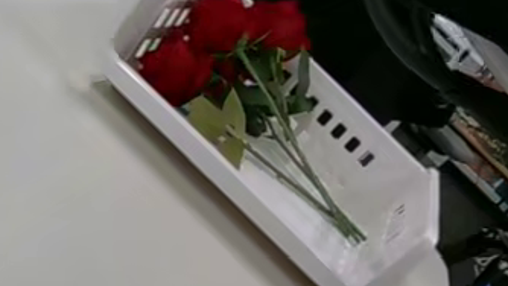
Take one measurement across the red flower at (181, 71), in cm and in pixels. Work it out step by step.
True size ≈ 6.0 cm
Opposite edges: (158, 48), (200, 90)
Apparent size = sqrt((200 - 158)^2 + (90 - 48)^2) = 59 px
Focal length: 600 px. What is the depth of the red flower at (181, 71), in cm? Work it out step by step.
Distance from the camera = focal length * true size / apparent size = 600 * 6.0 / 59 = 61.0 cm
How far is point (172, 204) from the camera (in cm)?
51.3
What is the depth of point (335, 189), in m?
0.777
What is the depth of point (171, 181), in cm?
54.0
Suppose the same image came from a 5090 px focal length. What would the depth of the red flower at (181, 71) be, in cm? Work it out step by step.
Distance from the camera = focal length * true size / apparent size = 5090 * 6.0 / 59 = 517.6 cm
